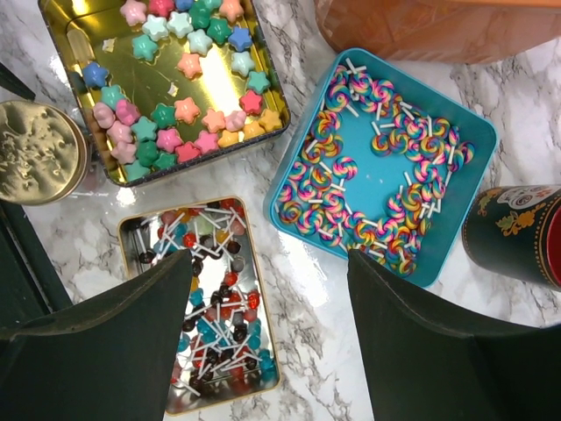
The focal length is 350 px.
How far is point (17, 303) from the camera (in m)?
0.337
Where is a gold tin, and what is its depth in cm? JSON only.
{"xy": [145, 83], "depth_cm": 33.5}
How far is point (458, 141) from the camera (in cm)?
38.7
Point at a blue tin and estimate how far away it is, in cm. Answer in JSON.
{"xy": [386, 184], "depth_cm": 38.3}
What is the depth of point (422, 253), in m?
0.375
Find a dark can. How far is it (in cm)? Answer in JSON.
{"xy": [517, 231], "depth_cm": 32.2}
